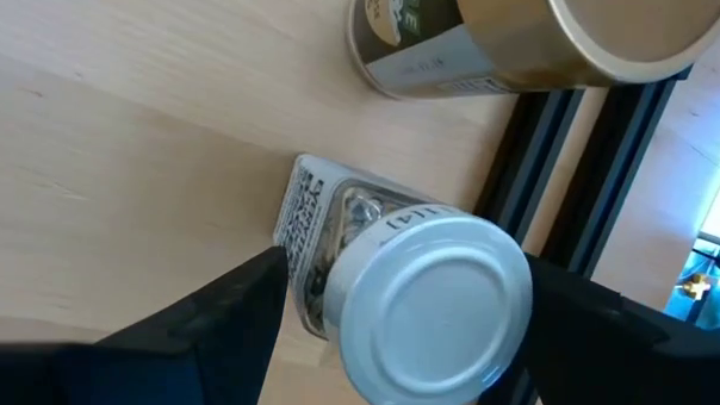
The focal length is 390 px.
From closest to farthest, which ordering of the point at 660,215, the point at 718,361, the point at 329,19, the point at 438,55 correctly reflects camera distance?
the point at 718,361
the point at 438,55
the point at 329,19
the point at 660,215

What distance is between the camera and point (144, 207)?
0.523 feet

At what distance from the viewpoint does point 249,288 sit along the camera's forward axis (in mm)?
78

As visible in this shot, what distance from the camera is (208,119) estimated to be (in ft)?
0.52

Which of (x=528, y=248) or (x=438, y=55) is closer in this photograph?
(x=438, y=55)

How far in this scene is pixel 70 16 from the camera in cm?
13.9

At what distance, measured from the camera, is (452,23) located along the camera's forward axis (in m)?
0.10

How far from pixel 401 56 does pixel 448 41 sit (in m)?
0.03

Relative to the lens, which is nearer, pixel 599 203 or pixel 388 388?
pixel 388 388

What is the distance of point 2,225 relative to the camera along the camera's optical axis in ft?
0.48

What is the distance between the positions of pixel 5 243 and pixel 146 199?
0.05 meters

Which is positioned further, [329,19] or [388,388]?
[329,19]

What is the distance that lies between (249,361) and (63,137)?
126mm

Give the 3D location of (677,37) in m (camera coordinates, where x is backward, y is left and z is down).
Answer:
(-0.083, -0.068, -0.035)

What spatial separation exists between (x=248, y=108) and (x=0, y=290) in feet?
0.39

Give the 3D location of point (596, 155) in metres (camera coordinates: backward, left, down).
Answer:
(-0.221, -0.135, -0.027)

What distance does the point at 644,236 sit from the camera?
0.25 meters

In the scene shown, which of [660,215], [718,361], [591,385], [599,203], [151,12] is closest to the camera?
[718,361]

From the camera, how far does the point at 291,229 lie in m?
0.14

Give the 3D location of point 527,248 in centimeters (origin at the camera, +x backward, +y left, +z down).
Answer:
(-22.7, -9.7, 2.7)

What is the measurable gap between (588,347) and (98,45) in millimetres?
179

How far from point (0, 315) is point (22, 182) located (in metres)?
0.05

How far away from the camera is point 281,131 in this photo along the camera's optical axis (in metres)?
0.17
